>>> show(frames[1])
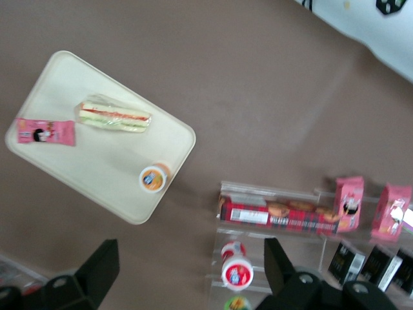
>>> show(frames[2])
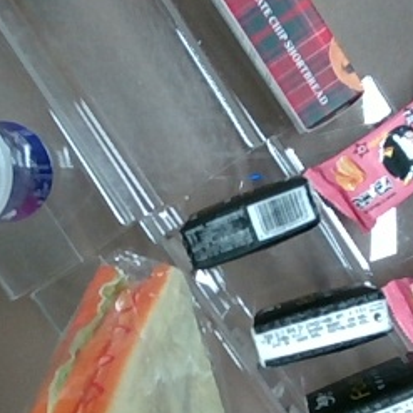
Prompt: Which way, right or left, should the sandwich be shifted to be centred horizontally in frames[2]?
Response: right

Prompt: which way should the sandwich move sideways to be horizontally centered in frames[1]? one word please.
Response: right

